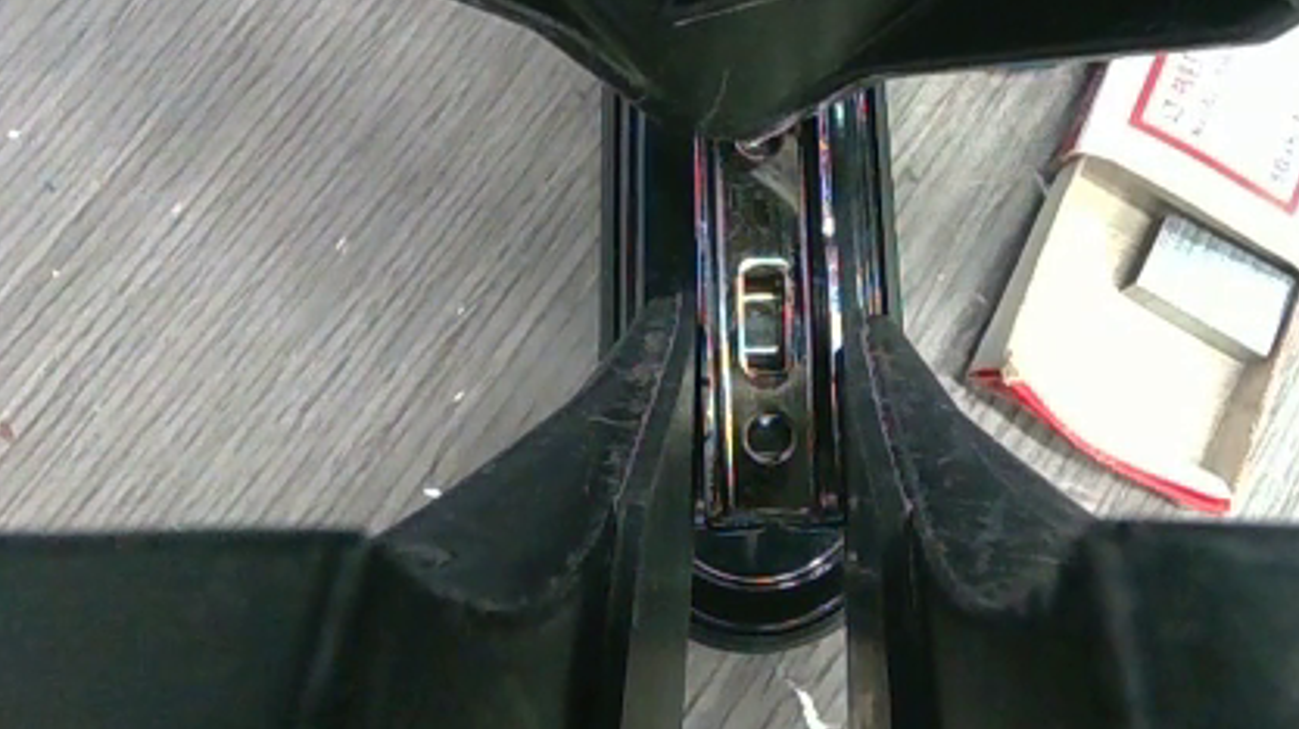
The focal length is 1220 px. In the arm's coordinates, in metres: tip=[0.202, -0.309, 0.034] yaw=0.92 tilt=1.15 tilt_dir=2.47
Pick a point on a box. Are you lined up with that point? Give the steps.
Box: pixel (1207, 163)
Going straight down, the gripper lands at: (764, 330)
Offset right in the picture ~ 0.060 m
Offset up in the picture ~ 0.024 m
Picture right, in the arm's axes = (cos(yaw), sin(yaw)) = (cos(0.92), sin(0.92)) = (0.606, 0.796)
Picture up, in the arm's axes = (-sin(yaw), cos(yaw)) = (-0.796, 0.606)
Move = offset right * picture right + offset up * picture up = 0.060 * (0.606, 0.796) + 0.024 * (-0.796, 0.606) = (0.017, 0.062) m
New position = tip + move = (0.202, -0.309) + (0.017, 0.062) = (0.219, -0.247) m
Length of the move = sqrt(0.017**2 + 0.062**2) = 0.064 m
Lined up (within 0.02 m)? 0.064 >= 0.02, so no
